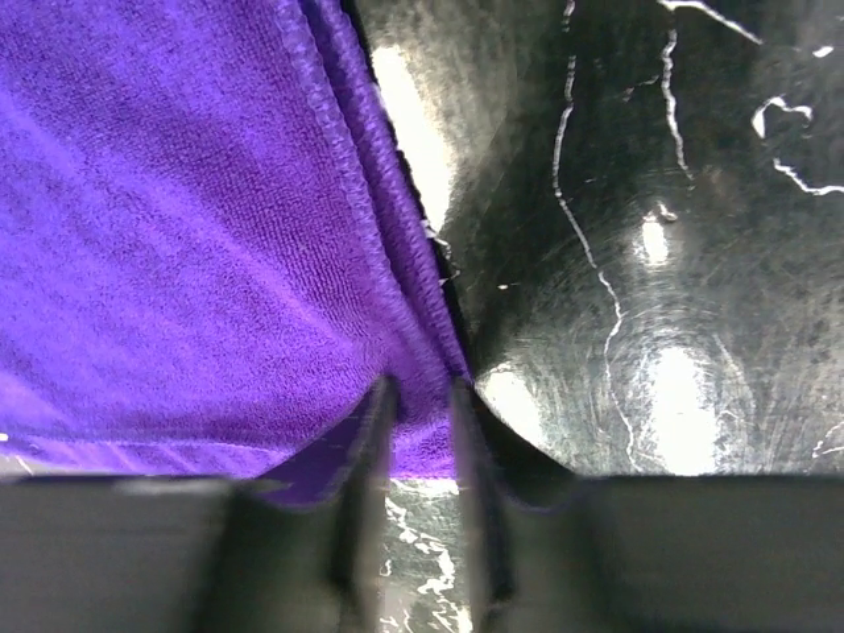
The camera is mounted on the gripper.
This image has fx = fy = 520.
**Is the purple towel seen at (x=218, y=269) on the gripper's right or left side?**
left

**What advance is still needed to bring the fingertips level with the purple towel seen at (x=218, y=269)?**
around 2.7 cm

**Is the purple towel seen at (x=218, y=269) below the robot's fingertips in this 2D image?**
no

